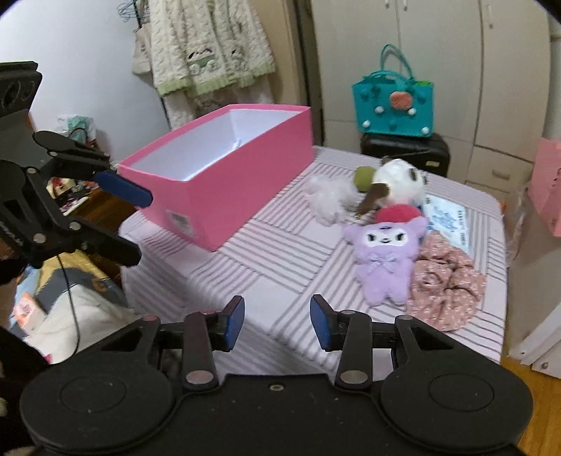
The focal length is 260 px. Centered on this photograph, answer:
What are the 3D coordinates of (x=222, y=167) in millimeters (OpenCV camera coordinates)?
(-63, -88, 290)

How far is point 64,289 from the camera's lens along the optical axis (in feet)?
1.98

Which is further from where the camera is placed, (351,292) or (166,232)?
(166,232)

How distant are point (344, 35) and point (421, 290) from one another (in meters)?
1.03

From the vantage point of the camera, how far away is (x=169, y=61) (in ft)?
2.35

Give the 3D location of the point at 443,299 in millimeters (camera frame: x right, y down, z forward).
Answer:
(151, 51, 198)

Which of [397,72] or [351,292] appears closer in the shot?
[351,292]

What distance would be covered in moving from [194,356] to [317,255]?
0.802 feet

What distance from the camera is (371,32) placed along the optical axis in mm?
708

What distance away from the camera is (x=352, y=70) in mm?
859

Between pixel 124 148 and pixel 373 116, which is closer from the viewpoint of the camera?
pixel 373 116

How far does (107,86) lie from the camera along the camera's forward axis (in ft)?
3.28

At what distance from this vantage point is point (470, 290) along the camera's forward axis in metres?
0.19

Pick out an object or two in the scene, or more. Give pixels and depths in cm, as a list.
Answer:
- green ball [363,177]: 36.3 cm
- purple plush [386,260]: 24.1 cm
- pink box [245,196]: 34.5 cm
- printed sheet [449,221]: 29.4 cm

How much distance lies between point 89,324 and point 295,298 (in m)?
0.59

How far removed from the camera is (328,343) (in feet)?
0.35

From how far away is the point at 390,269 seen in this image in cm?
23.4

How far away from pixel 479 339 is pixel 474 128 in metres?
1.01
